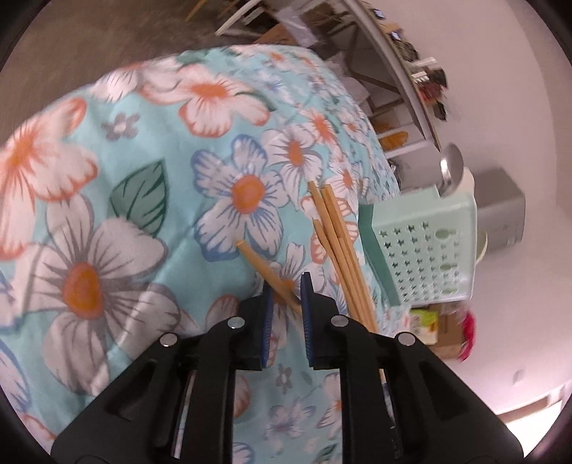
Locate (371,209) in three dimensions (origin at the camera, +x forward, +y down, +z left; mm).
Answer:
(250, -21, -102)

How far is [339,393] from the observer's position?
0.458ft

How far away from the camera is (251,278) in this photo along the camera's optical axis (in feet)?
0.337

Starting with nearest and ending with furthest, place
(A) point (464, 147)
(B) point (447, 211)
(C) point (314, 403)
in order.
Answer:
(C) point (314, 403)
(B) point (447, 211)
(A) point (464, 147)

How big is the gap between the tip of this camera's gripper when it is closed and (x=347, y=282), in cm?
7.1

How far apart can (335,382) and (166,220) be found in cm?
16.5

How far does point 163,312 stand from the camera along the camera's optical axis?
67 mm

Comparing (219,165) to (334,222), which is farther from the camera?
(334,222)

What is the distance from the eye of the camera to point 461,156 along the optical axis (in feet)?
0.647

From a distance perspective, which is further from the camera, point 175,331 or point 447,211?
point 447,211

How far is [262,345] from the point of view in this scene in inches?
2.73

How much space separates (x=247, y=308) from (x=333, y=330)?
0.120ft

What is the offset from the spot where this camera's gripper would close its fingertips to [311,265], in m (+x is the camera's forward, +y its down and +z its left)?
(0.012, -0.010, -0.016)

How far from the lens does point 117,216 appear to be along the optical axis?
61mm

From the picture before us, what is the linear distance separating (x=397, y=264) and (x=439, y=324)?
5.328 feet

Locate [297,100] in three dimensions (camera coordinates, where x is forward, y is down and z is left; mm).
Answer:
(184, -120, -10)

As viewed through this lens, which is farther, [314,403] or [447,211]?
[447,211]

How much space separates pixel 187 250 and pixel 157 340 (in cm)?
3.8

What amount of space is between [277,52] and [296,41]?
3.419ft

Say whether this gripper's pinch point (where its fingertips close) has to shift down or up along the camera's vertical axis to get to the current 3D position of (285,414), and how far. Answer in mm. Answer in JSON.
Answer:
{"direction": "down", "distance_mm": 76}

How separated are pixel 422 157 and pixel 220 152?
2.428 m

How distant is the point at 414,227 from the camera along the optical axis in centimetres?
20.8

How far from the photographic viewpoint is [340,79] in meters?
1.183

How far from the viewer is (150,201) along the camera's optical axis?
7.1 centimetres

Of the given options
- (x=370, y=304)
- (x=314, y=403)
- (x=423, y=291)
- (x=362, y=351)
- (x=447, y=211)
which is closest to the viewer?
(x=362, y=351)

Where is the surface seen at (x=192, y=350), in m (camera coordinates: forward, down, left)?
(0.065, 0.045, 0.034)

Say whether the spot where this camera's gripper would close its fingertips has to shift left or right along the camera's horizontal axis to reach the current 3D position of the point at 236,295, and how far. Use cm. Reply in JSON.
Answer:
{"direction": "left", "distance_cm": 2.3}
